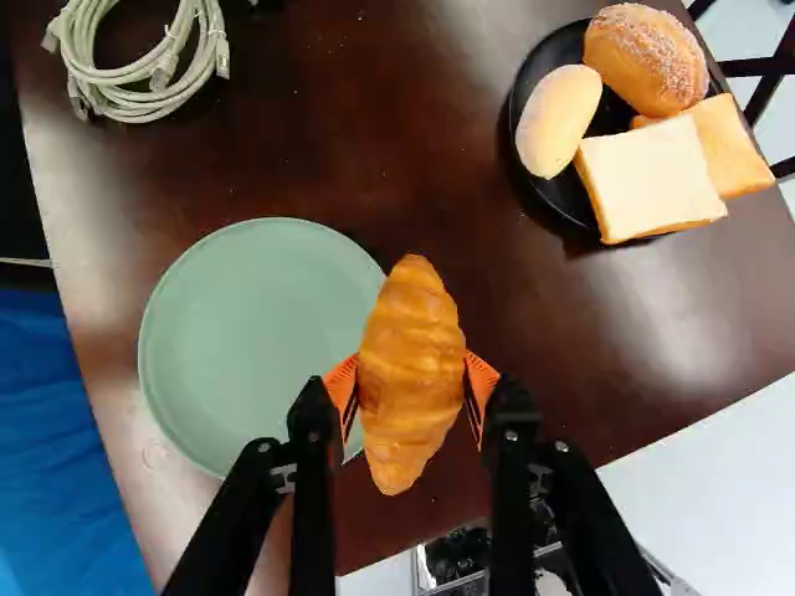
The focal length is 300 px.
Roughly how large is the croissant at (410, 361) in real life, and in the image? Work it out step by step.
Real span: about 13.5 cm
Endpoints: (410, 255), (410, 486)
Span in pixels = 486 - 255 = 231 px
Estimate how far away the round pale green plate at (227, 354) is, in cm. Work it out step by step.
Real span: about 24.9 cm
Endpoints: (166, 434), (325, 227)
Span in pixels = sqrt((325 - 166)^2 + (434 - 227)^2) = 261 px
Depth = focal length * real span / span in pixels = 300 * 24.9 / 261 = 28.6 cm
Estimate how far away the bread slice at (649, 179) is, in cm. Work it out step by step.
Real span: about 11.0 cm
Endpoints: (588, 195), (705, 166)
Span in pixels = sqrt((705 - 588)^2 + (195 - 166)^2) = 121 px
Depth = focal length * real span / span in pixels = 300 * 11.0 / 121 = 27.3 cm
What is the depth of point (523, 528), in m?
0.09
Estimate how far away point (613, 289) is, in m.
0.31
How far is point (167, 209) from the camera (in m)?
0.31
